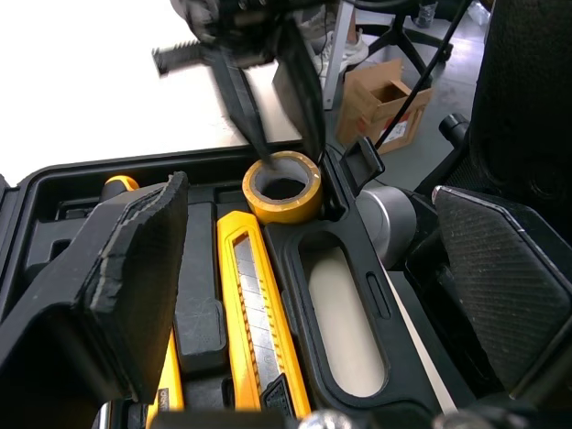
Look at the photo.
the spot at pixel [420, 343] depth (from camera) ... 0.191 m.
camera depth of the tape roll at [280, 205] ... 0.215 m.
the spot at pixel [216, 41] z distance from camera ... 0.205 m.
lens-to-spot at pixel [261, 239] distance ... 0.218 m.
nearer of the spot at pixel [273, 284] and the spot at pixel [511, 278] ... The spot at pixel [511, 278].
Distance (the spot at pixel [420, 343], the spot at pixel [273, 284]) ... 0.085 m.
the spot at pixel [316, 247] distance from viewpoint ... 0.220 m.
